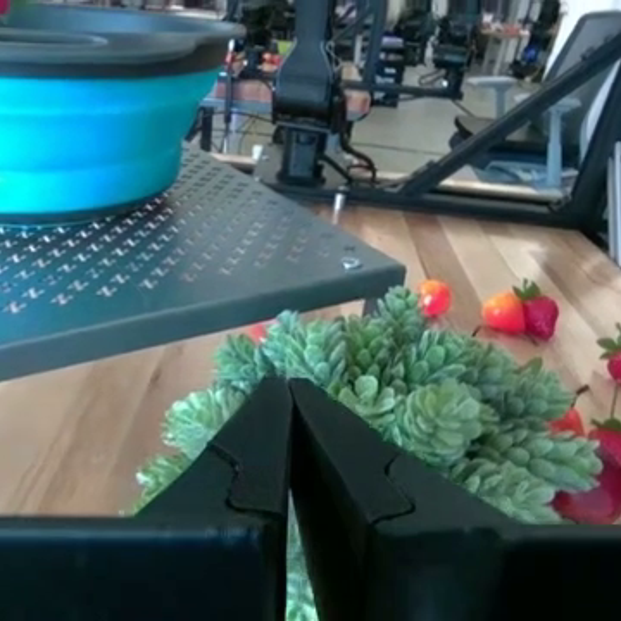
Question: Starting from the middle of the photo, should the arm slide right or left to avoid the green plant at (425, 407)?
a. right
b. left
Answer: b. left

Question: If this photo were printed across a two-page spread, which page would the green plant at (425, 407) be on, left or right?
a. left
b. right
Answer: b. right

